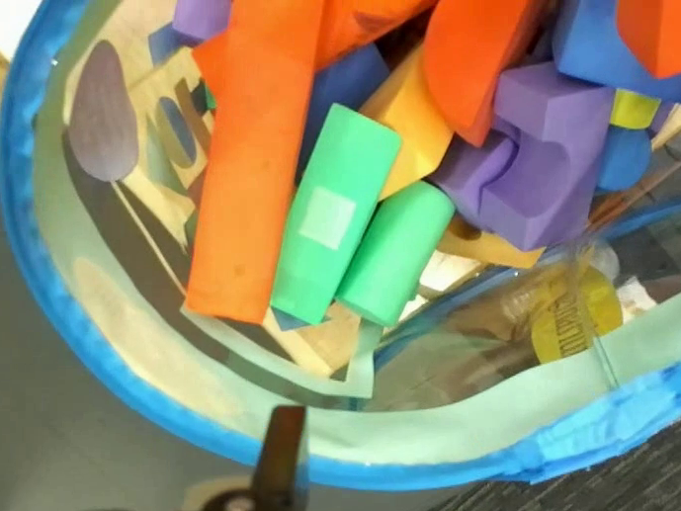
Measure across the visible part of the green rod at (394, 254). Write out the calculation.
Physical span ≈ 7.7 cm
Edges: (362, 318), (431, 185)
Span in pixels = √((431 - 362)² + (318 - 185)²) = 150 px
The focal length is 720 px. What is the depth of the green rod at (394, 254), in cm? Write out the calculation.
Distance from the camera = focal length × physical span / span in pixels = 720 × 7.7 / 150 = 37.0 cm
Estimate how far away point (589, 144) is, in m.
0.327
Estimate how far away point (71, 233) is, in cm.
29.4
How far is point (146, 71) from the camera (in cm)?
36.2
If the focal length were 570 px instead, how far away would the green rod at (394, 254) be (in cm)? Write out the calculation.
Distance from the camera = focal length × physical span / span in pixels = 570 × 7.7 / 150 = 29.3 cm
